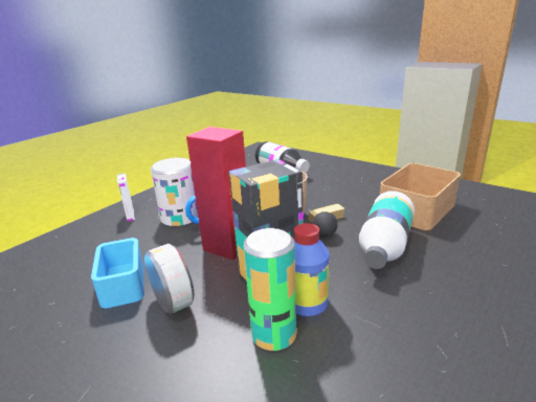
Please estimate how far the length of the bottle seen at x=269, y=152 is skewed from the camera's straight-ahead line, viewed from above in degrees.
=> 39°.
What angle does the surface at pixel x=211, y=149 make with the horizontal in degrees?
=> 90°.
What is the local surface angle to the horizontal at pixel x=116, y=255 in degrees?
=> 90°.
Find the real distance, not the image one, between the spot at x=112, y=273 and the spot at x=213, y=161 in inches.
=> 9 inches.
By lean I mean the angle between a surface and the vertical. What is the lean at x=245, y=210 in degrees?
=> 0°.
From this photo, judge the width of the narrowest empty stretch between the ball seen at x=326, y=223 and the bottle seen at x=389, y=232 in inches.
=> 2 inches.
